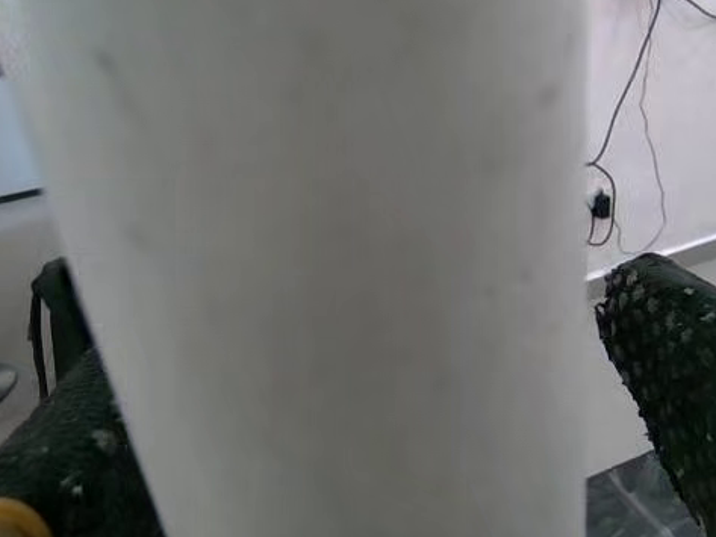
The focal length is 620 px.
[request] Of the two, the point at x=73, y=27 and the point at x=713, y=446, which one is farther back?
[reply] I'd go with the point at x=713, y=446.
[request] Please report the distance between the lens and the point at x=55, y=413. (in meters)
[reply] Its depth is about 0.066 m.
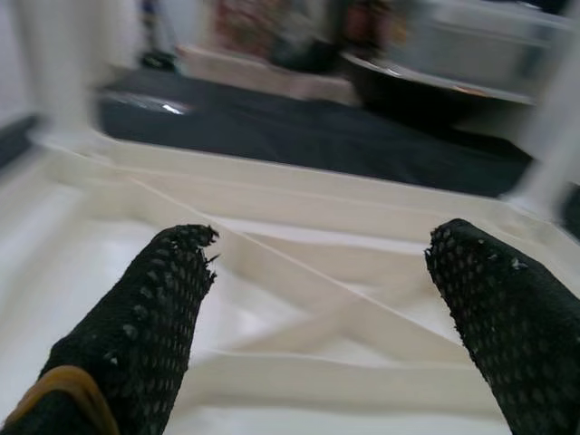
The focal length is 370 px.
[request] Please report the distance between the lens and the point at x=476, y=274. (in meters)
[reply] Its depth is about 0.080 m.
